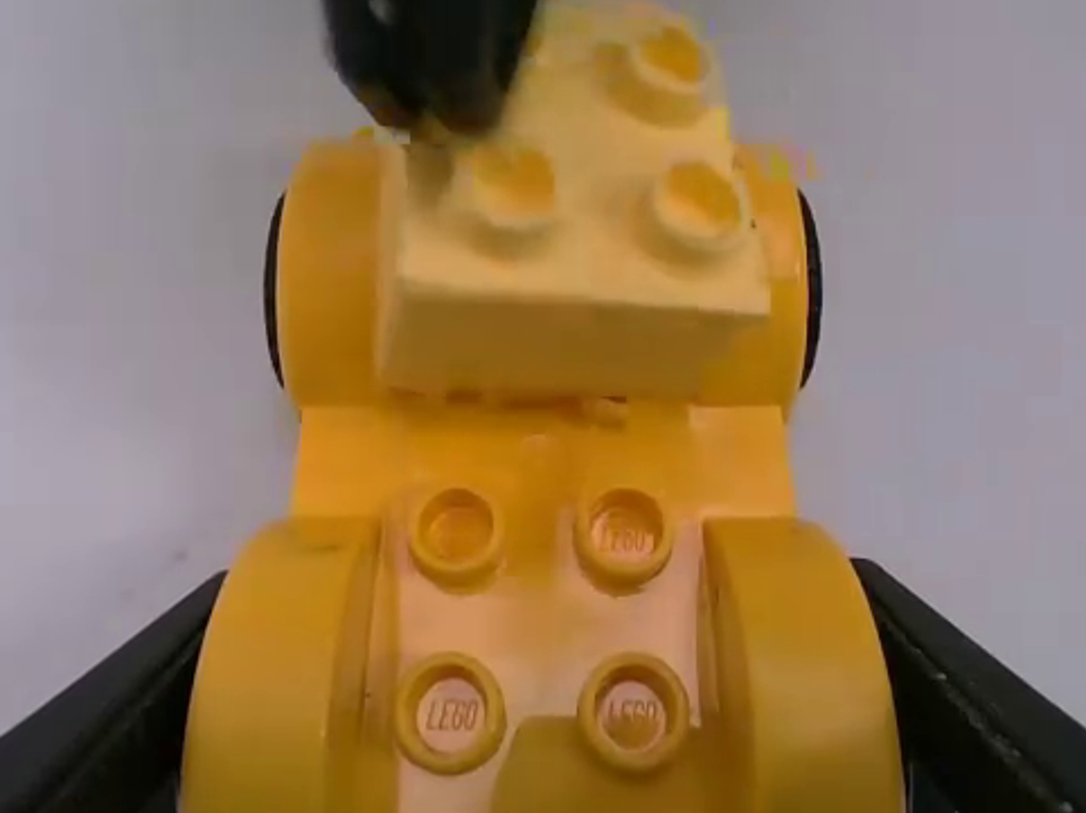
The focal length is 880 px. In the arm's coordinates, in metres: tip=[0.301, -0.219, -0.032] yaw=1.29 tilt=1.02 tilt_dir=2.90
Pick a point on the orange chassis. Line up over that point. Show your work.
Orange chassis: pixel (544, 433)
Going straight down, the gripper lands at: (542, 615)
Error right in the picture ≈ 0.001 m
Error up in the picture ≈ 0.015 m
Picture right, in the arm's axes = (cos(yaw), sin(yaw)) = (cos(1.29), sin(1.29)) = (0.277, 0.961)
Picture up, in the arm's axes = (-sin(yaw), cos(yaw)) = (-0.961, 0.277)
Move = error right · picture right + error up · picture up = 0.001 · (0.277, 0.961) + 0.015 · (-0.961, 0.277) = (-0.014, 0.005) m
Target = tip + move = (0.301, -0.219) + (-0.014, 0.005) = (0.287, -0.214) m
Distance to move = √((-0.014)² + 0.005²) = 0.015 m
Lined up before the move (within 0.02 m)? 0.015 < 0.02, so yes
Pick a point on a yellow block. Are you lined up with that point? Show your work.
Yellow block: pixel (584, 336)
Going straight down, the gripper lands at: (542, 615)
Error right in the picture ≈ 0.006 m
Error up in the picture ≈ 0.016 m
Picture right, in the arm's axes = (cos(yaw), sin(yaw)) = (cos(1.29), sin(1.29)) = (0.277, 0.961)
Picture up, in the arm's axes = (-sin(yaw), cos(yaw)) = (-0.961, 0.277)
Move = error right · picture right + error up · picture up = 0.006 · (0.277, 0.961) + 0.016 · (-0.961, 0.277) = (-0.014, 0.010) m
Target = tip + move = (0.301, -0.219) + (-0.014, 0.010) = (0.287, -0.209) m
Distance to move = √((-0.014)² + 0.010²) = 0.017 m
Lined up (within 0.02 m)? 0.017 < 0.02, so yes
